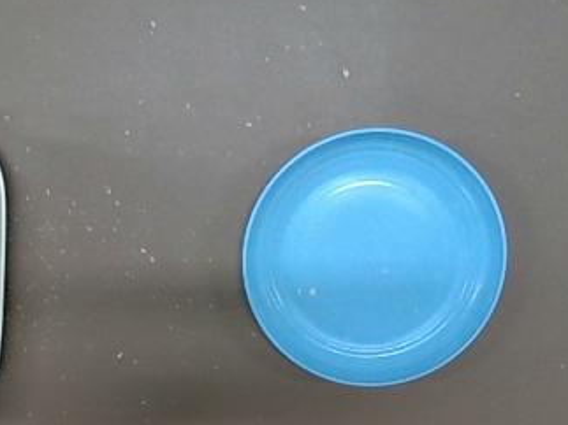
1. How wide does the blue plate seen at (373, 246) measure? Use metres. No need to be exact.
About 0.20 m.
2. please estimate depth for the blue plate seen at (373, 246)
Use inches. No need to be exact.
About 21 in.
